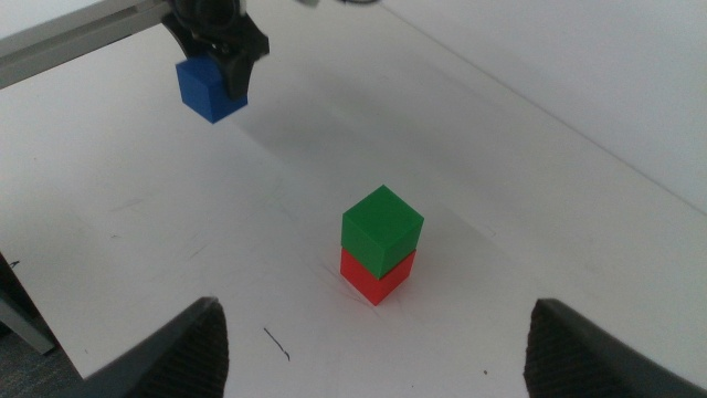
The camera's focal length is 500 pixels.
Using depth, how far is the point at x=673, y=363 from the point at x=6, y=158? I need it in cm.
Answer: 72.4 centimeters.
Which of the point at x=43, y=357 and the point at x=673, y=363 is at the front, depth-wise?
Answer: The point at x=673, y=363.
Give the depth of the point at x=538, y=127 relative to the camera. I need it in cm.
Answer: 63.5 centimeters.
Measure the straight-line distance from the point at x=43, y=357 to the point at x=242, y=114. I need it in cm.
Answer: 96.1 centimeters.
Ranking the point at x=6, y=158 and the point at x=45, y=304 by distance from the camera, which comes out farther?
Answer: The point at x=6, y=158.
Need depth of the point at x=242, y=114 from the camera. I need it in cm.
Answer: 62.0 centimeters.
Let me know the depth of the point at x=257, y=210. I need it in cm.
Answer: 53.9 centimeters.
